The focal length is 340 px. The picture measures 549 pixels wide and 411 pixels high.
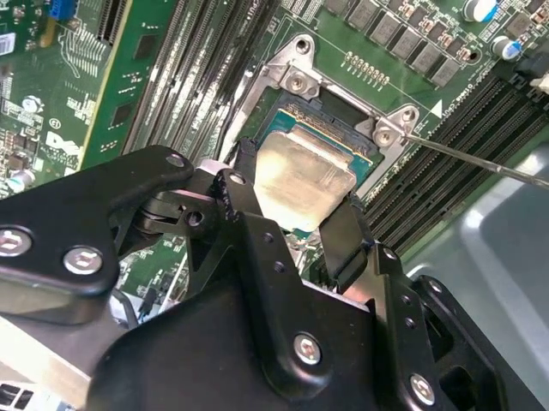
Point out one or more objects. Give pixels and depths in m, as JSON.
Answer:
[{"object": "thin locking lever", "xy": [472, 157], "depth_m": 0.115}, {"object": "socket", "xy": [322, 116], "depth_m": 0.148}, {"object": "cpu", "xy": [300, 180], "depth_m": 0.143}]

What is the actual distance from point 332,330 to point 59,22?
15.3cm

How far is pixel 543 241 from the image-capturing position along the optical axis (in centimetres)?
14.3

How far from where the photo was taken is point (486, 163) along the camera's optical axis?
0.11m

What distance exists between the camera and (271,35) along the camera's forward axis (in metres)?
0.13

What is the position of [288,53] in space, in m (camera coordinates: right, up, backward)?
(0.006, 0.061, -0.137)

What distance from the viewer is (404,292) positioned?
0.319ft

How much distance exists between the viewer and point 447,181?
0.545 ft

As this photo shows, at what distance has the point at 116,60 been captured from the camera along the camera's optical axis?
0.11 m

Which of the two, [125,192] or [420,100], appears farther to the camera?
[420,100]

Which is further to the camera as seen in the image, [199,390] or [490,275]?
[490,275]

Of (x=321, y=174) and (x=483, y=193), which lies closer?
(x=321, y=174)

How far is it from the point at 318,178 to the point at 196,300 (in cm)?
8.6

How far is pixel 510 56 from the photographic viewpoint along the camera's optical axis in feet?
0.42

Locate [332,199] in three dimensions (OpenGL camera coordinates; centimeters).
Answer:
(2.6, 0.2, -14.8)

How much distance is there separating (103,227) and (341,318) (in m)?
0.06

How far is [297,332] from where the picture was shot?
0.209ft

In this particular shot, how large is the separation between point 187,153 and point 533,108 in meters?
0.15
